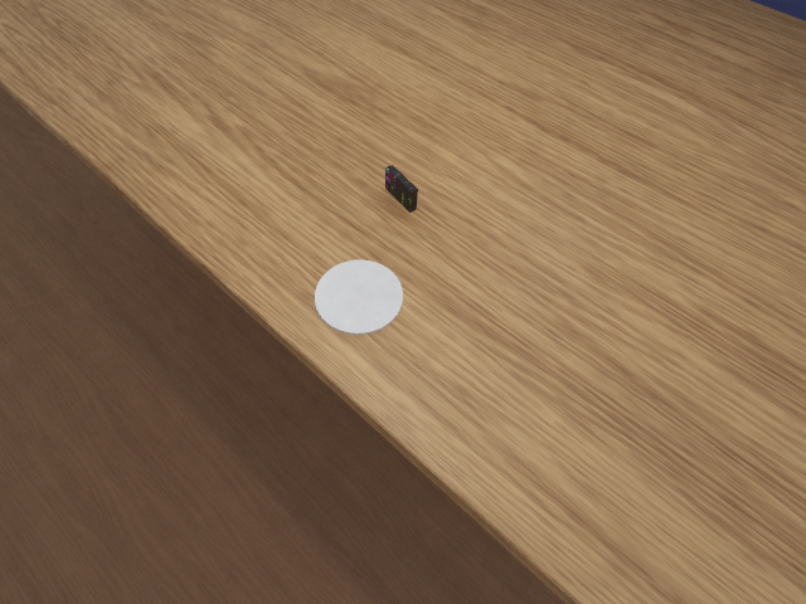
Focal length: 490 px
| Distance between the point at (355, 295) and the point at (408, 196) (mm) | 145 millimetres |
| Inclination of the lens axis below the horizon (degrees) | 57 deg |
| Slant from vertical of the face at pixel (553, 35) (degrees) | 90 deg |
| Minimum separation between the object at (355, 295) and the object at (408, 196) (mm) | 91 millimetres |
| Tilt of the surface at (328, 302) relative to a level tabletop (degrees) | 0 deg |
